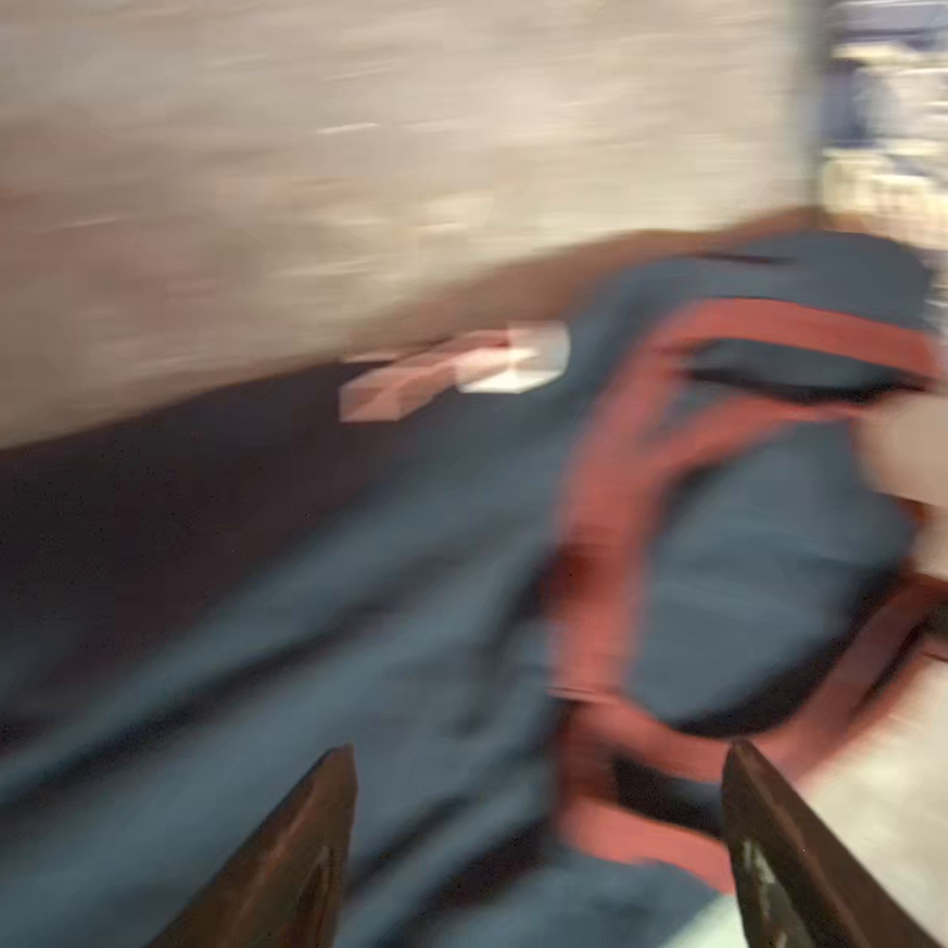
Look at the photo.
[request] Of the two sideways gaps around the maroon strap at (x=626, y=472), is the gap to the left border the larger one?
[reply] Yes.
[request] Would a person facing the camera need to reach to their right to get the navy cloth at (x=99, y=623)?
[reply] Yes.
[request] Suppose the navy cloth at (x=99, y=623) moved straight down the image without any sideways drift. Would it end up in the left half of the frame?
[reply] Yes.
